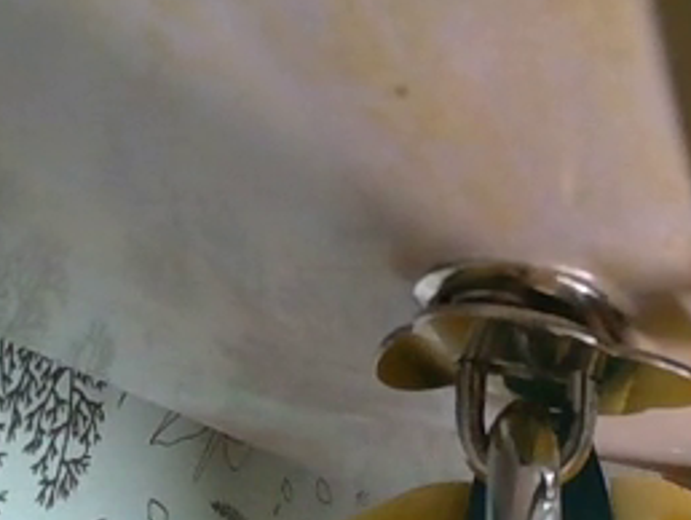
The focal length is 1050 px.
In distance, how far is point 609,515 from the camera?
8.5cm

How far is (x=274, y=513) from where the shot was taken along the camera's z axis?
0.180 meters

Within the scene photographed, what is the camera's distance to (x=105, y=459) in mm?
143

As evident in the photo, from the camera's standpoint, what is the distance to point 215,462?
0.539ft

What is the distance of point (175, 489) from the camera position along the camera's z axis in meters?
0.156

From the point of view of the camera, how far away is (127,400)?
14.6 centimetres

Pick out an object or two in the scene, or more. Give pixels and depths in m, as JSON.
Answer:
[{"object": "padlock", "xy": [526, 515], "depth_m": 0.068}]
